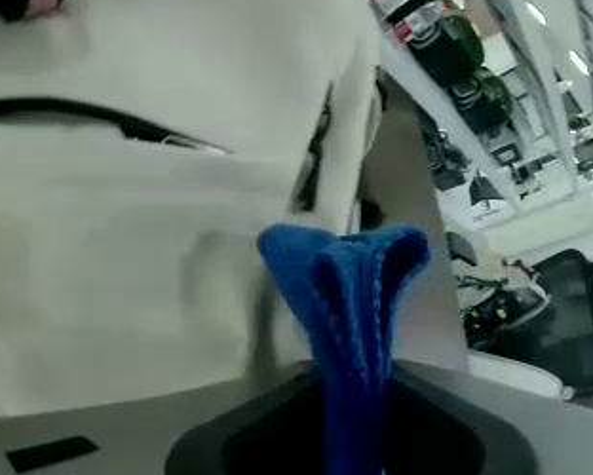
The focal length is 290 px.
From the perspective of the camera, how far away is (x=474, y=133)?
3.917 feet

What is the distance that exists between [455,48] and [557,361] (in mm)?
1224

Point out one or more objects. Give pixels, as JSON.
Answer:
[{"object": "cloth", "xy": [344, 301]}]

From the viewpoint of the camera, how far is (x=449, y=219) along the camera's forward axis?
1.782m

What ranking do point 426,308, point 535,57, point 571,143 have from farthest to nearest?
point 571,143, point 535,57, point 426,308

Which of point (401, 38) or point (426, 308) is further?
point (401, 38)

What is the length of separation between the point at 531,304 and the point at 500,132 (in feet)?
3.033

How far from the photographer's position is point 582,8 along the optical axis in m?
0.700

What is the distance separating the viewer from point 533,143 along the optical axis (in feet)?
3.864

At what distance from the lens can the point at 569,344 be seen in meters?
0.688

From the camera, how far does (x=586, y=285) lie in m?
0.701

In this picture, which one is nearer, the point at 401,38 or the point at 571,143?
the point at 401,38

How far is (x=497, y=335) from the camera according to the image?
849 millimetres

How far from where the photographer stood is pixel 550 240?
361.2 cm

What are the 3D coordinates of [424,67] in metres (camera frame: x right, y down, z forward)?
(0.486, -0.681, 0.942)

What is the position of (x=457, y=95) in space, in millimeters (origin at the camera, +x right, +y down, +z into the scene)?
(693, -635, 1045)

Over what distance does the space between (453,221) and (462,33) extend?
1308 mm

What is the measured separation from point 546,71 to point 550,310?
87.4cm
